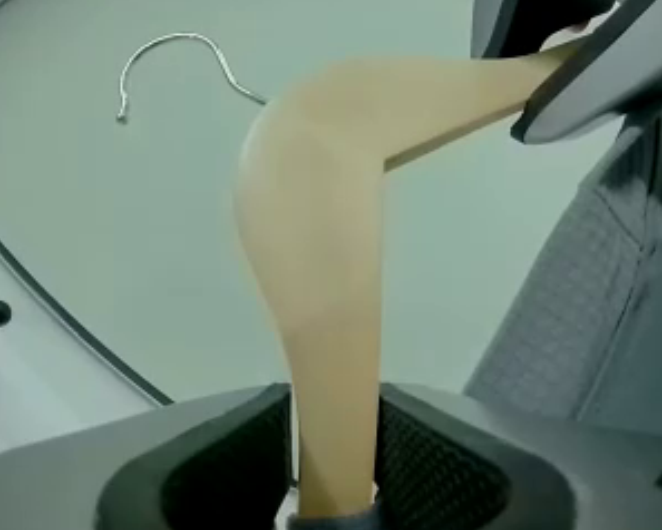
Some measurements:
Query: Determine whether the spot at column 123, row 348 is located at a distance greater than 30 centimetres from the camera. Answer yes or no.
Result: yes
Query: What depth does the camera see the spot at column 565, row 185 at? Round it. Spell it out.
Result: seventy-five centimetres
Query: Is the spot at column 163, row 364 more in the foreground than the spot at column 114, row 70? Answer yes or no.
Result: yes
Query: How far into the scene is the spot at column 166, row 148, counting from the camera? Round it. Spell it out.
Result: sixty-five centimetres
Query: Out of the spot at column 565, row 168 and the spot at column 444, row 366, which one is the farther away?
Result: the spot at column 565, row 168
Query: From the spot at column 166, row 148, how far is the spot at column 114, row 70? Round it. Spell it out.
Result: thirty centimetres
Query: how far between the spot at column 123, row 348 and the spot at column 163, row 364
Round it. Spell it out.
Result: eight centimetres
